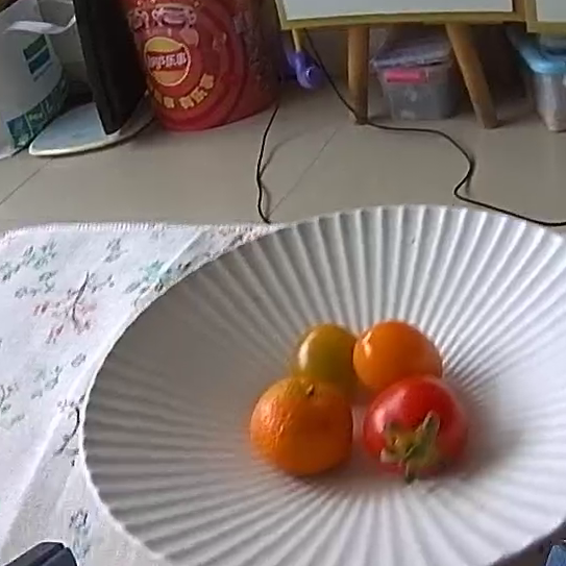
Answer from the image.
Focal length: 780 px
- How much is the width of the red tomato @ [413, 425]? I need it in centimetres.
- The breadth of the red tomato @ [413, 425] is about 3.5 cm.
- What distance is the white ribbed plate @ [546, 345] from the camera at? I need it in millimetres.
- The camera sees the white ribbed plate @ [546, 345] at a depth of 283 mm.
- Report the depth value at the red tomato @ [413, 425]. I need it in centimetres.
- Measured from the camera, the red tomato @ [413, 425] is 25.2 cm away.
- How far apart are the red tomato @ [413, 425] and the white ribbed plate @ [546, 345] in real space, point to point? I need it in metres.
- The estimated distance from the white ribbed plate @ [546, 345] to the red tomato @ [413, 425] is 0.069 m.
